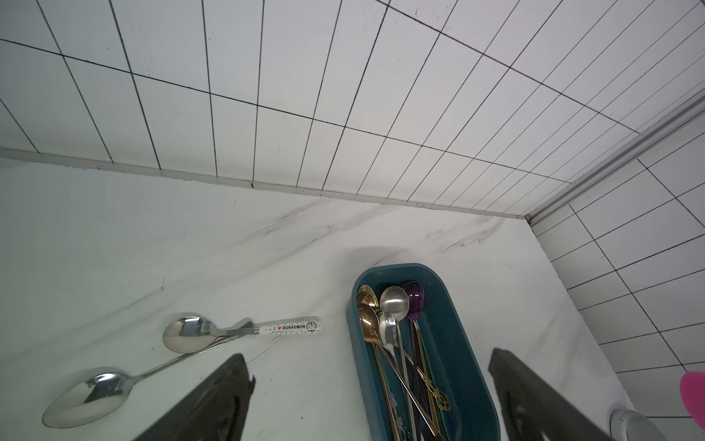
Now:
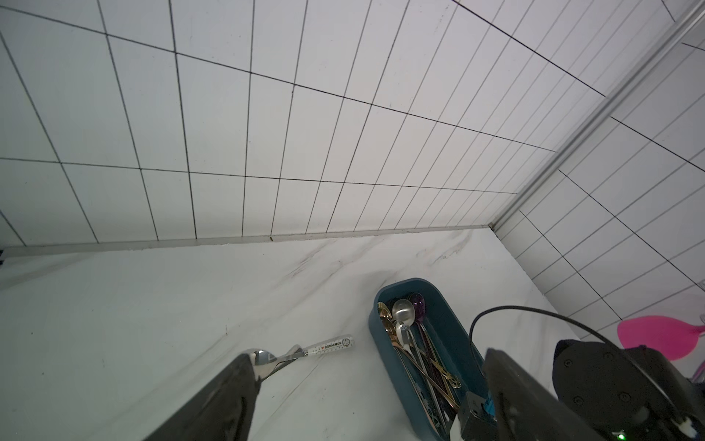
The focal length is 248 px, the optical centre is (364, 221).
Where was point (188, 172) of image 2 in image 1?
[130, 73]
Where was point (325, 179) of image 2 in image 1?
[319, 118]
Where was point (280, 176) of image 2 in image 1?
[258, 102]
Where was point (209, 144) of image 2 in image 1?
[152, 33]
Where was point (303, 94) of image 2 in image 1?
out of view
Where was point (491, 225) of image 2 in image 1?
[529, 217]
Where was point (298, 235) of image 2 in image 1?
[285, 187]
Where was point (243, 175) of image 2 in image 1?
[208, 92]
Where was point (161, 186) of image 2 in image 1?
[98, 87]
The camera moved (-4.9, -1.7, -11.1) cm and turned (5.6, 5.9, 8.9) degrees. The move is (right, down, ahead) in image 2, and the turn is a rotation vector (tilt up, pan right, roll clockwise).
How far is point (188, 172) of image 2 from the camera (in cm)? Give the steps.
Same point in image 1: (130, 73)
Lens distortion: small, but non-square pixels can throw off triangulation
Estimated depth ≈ 38.1 cm
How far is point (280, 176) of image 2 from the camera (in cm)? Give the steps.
Same point in image 1: (258, 102)
Lens distortion: small, but non-square pixels can throw off triangulation
Estimated depth ≈ 44.7 cm
